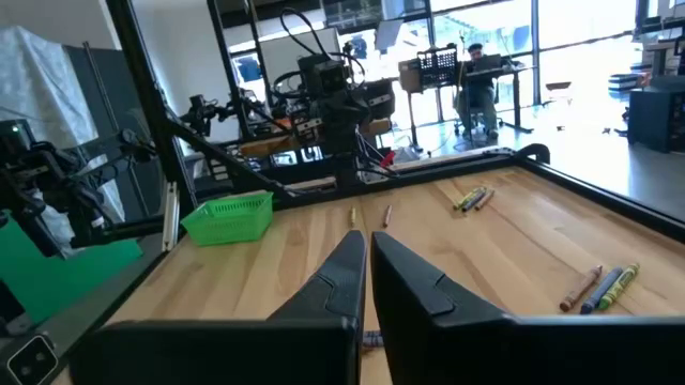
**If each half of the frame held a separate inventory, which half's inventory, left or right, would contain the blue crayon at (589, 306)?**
right

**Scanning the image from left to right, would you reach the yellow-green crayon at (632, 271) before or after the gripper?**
after

